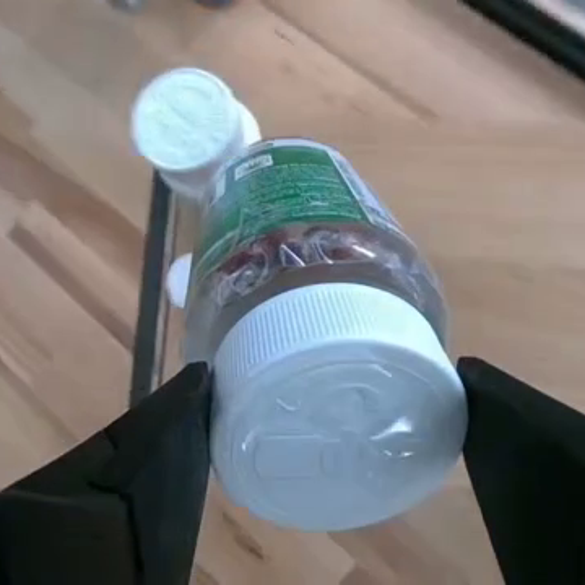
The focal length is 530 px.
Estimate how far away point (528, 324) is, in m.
0.270
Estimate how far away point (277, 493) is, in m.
0.100
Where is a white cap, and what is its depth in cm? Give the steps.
Position in the image: (342, 397)
Edge pixels: (215, 407), (465, 407)
Size in pixels = 465 - 215 = 250 px
Real size ≈ 4.4 cm
Distance from the camera = focal length · real size / size in pixels = 530 · 4.4 / 250 = 9.3 cm
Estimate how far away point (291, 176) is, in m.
0.141
